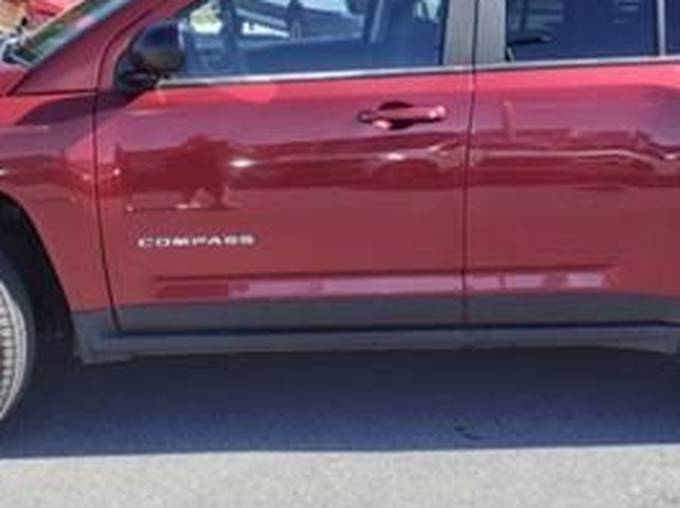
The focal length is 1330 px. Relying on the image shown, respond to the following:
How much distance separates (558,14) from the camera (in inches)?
166

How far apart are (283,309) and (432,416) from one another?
77 centimetres

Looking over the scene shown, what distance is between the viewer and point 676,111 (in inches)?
164

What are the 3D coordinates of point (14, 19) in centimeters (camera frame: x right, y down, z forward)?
(-451, -325, 1817)

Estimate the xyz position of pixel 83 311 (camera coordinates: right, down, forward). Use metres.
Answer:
(-0.80, 0.18, 4.16)

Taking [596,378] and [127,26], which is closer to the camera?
[127,26]

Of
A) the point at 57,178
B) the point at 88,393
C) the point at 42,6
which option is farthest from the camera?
the point at 42,6

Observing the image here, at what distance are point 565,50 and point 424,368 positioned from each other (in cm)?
150

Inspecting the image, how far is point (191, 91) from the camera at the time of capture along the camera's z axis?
13.3 feet

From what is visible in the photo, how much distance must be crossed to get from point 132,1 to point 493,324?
1549 millimetres

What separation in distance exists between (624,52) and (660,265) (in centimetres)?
69

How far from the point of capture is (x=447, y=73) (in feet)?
13.6

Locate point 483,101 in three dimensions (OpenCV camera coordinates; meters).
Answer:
(0.44, -0.47, 4.11)

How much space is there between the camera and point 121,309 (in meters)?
4.17

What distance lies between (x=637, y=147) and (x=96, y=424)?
79.7 inches

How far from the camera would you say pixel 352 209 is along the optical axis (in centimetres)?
410

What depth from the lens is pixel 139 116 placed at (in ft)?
13.2

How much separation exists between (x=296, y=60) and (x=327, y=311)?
797 millimetres

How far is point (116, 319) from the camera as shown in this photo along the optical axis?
13.7 ft

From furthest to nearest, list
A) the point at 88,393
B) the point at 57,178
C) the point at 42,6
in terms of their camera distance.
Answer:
the point at 42,6 → the point at 88,393 → the point at 57,178

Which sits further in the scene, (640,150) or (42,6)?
(42,6)

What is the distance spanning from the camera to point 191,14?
4.11 metres
